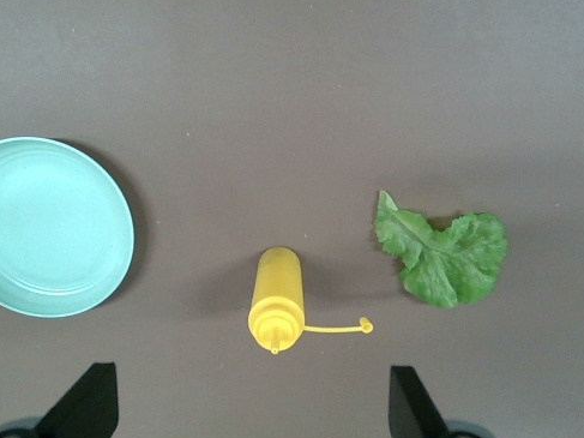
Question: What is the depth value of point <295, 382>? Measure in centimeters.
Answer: 56.8

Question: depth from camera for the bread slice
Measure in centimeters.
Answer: Not found.

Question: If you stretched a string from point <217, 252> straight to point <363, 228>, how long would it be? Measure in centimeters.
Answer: 16.5

